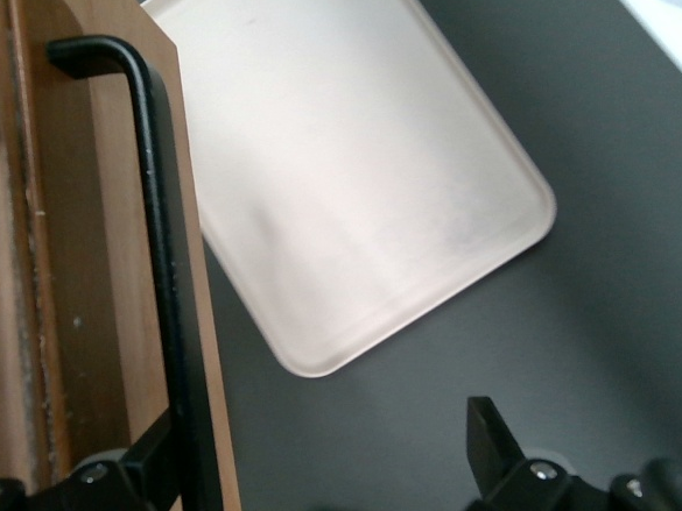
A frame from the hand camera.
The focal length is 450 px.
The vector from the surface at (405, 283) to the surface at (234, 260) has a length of 15.1 cm.
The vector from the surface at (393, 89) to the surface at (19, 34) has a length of 30.4 cm.
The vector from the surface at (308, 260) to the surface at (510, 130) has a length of 20.7 cm.
